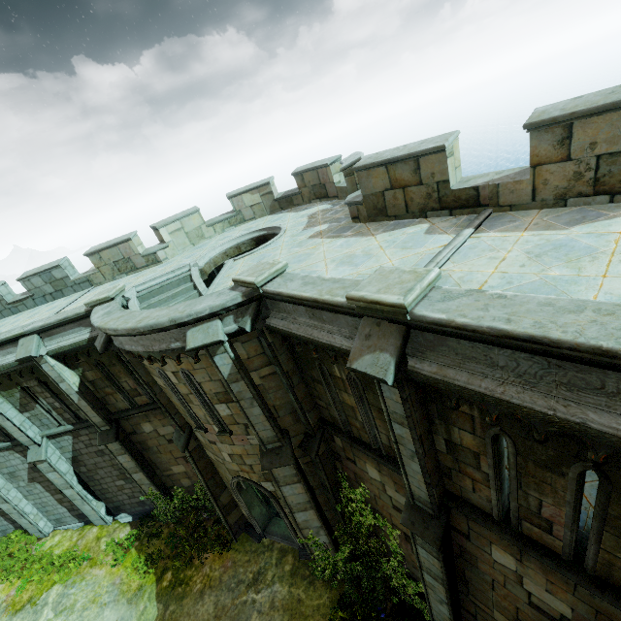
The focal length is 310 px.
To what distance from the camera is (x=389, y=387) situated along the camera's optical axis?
15.9 ft

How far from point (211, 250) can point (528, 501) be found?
11.7m

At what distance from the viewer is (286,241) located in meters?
9.66

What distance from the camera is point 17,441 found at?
44.1 ft

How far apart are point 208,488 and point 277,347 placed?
7433 mm

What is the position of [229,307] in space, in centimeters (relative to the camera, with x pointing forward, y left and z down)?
(675, 176, -7)

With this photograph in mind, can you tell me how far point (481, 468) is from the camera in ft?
16.6

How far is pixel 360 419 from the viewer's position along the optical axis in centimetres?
724

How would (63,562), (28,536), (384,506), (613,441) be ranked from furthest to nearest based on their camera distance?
1. (28,536)
2. (63,562)
3. (384,506)
4. (613,441)

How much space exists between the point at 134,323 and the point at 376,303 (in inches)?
235

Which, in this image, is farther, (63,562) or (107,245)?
(63,562)

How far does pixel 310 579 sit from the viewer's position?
1083 cm

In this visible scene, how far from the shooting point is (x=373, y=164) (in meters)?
7.30

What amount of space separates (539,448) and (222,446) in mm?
8644

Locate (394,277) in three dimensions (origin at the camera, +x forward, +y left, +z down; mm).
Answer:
(4348, -1175, -455)

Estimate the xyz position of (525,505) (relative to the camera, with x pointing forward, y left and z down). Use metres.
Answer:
(4.83, -3.34, 3.03)

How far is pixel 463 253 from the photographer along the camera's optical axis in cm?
513

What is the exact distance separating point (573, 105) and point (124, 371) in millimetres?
14193

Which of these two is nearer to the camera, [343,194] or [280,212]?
[343,194]

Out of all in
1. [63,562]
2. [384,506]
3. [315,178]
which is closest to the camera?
[384,506]

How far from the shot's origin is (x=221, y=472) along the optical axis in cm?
1138

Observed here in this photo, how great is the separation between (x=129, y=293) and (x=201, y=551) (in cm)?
1078
